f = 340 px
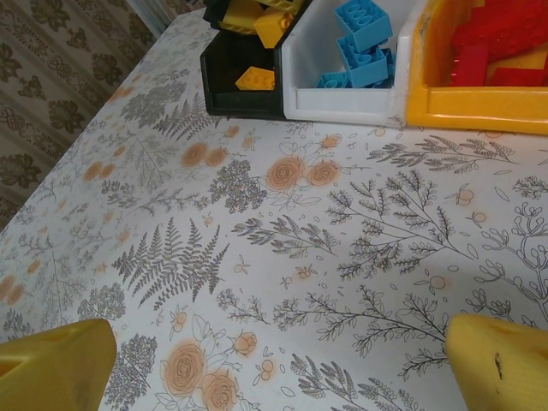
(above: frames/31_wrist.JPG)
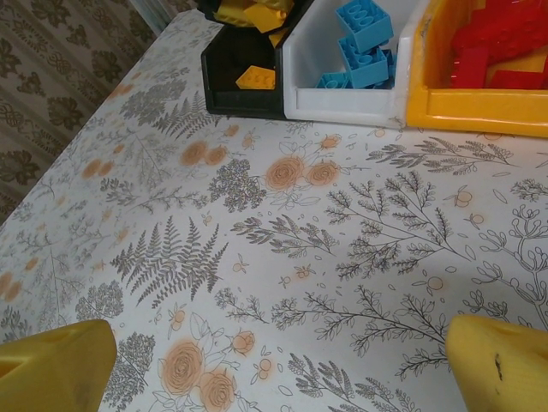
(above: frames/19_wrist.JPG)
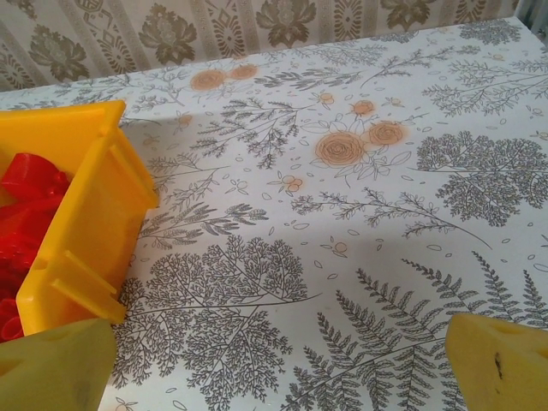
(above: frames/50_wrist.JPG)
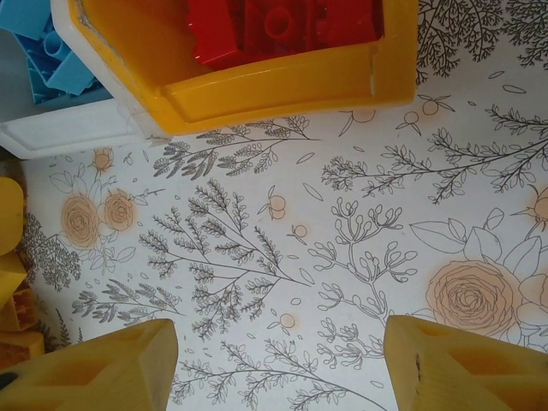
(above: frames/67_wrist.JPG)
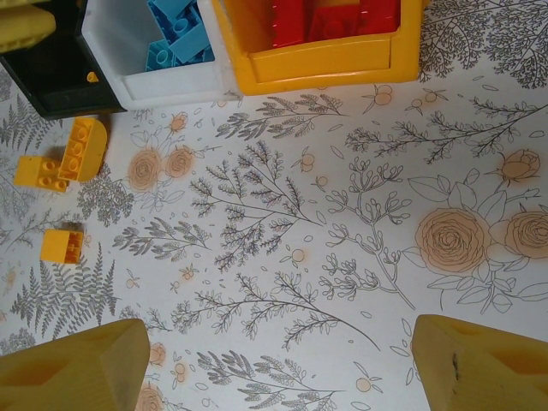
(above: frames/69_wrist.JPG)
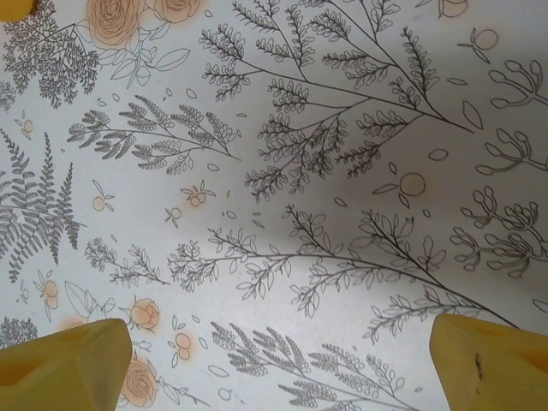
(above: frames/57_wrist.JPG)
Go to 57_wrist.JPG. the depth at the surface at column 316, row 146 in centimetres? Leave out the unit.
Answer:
13.8
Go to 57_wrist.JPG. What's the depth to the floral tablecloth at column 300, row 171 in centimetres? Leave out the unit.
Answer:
14.1
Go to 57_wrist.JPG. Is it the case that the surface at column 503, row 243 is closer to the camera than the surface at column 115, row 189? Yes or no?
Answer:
Yes.
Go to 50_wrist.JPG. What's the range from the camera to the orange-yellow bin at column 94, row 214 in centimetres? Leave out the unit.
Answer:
19.0
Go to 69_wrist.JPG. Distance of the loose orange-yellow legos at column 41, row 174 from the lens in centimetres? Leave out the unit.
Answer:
33.2
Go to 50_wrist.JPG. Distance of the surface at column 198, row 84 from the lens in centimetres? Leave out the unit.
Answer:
36.5
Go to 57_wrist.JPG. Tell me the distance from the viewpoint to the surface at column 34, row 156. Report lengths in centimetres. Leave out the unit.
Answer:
20.1
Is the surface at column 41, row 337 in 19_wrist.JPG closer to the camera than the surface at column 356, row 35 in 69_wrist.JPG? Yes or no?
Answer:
Yes.
